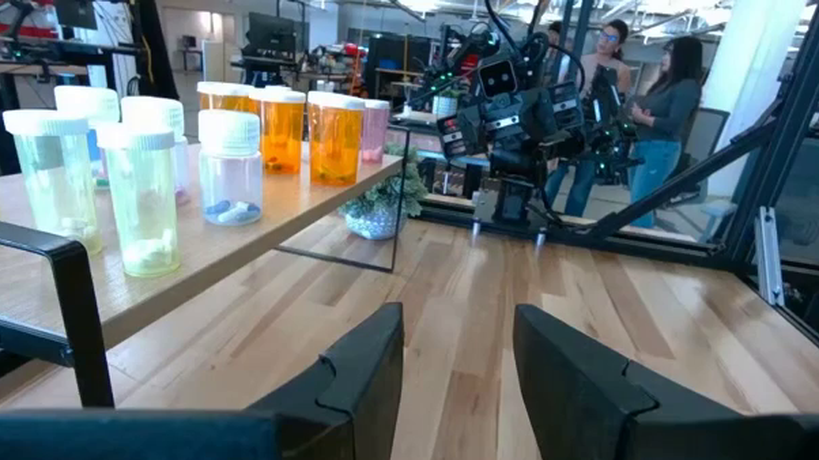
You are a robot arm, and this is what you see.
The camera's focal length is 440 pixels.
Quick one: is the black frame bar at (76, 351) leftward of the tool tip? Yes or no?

Yes.

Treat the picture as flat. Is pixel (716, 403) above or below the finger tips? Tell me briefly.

In the picture, pixel (716, 403) is below the finger tips.

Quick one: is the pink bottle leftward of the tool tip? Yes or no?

Yes.

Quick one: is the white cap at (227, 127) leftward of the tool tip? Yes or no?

Yes.

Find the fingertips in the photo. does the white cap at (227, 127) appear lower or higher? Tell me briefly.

The white cap at (227, 127) is higher in the photo.

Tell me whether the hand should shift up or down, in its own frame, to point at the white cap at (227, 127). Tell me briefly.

It's up in the gripper's frame.

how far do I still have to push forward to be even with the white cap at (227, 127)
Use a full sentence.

The remaining forward travel before the fingers are even with the white cap at (227, 127) is 14.5cm.

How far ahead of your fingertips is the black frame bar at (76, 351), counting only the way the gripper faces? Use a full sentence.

The approach depth from the fingertips to the black frame bar at (76, 351) is about 3.6cm.

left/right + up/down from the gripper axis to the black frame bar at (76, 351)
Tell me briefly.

Move 13.4cm left and 3.2cm down.

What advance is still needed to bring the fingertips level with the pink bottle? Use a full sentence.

For the fingertips to be even with the pink bottle, the arm must advance 38.9cm.

